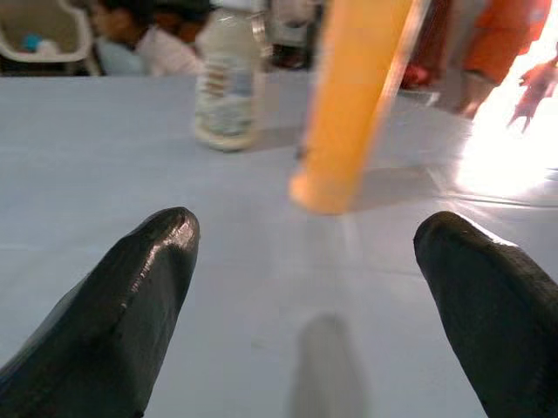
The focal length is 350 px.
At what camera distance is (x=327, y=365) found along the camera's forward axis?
0.524 feet

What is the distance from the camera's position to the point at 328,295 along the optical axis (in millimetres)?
200

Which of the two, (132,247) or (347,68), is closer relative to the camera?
(132,247)

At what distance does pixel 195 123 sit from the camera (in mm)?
322

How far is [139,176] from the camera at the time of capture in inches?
10.79

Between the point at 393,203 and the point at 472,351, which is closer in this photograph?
the point at 472,351

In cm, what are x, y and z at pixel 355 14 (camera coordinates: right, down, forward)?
(4.3, -10.7, 20.0)

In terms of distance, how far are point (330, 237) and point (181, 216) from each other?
17.0 cm

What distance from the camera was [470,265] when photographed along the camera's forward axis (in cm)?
7.8

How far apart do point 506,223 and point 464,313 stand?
29.7 centimetres

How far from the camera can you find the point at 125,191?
25.4 centimetres

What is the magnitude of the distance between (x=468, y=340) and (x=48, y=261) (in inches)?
7.67

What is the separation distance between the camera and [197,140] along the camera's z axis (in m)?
0.34

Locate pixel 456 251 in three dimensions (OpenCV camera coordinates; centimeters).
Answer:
(4.2, 1.1, 8.3)

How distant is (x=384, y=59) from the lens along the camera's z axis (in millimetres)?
209

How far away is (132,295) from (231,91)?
0.26m

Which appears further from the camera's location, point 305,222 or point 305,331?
point 305,222

